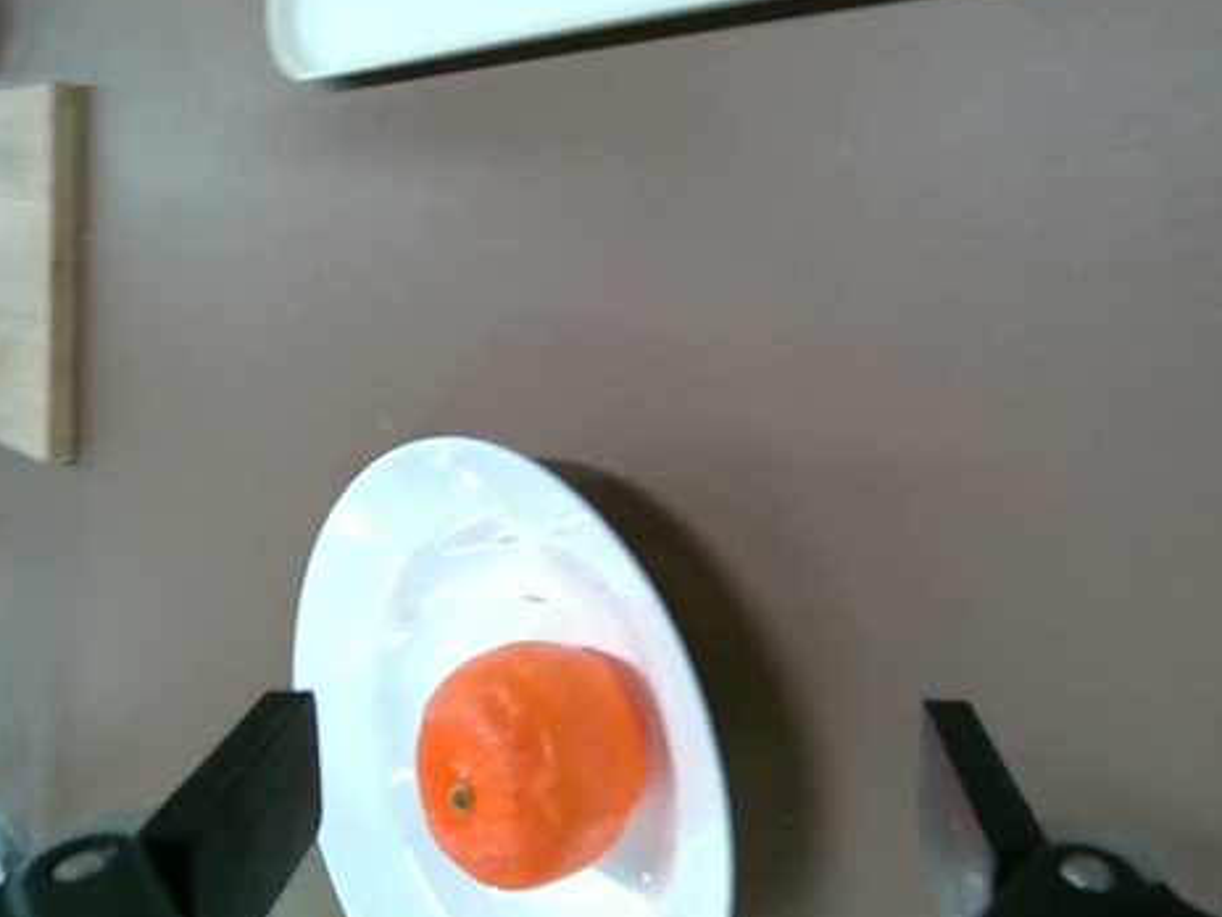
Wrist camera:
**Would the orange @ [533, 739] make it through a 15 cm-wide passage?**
Yes

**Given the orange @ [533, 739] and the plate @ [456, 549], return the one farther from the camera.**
plate

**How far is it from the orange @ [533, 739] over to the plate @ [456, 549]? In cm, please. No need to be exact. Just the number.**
10

